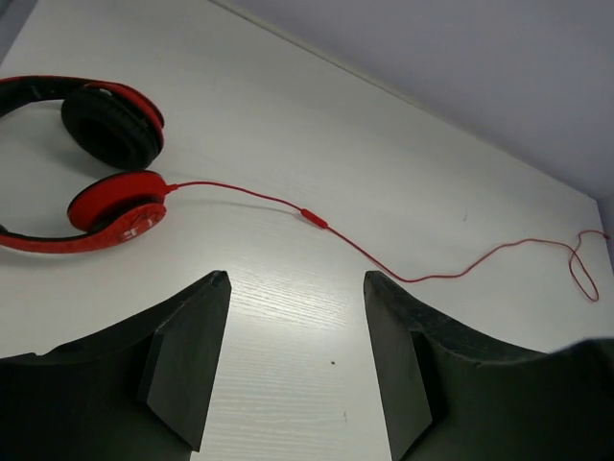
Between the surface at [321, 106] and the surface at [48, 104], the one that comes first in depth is the surface at [48, 104].
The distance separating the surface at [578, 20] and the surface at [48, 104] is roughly 677 millimeters.
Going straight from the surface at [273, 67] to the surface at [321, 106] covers 88 millimeters.
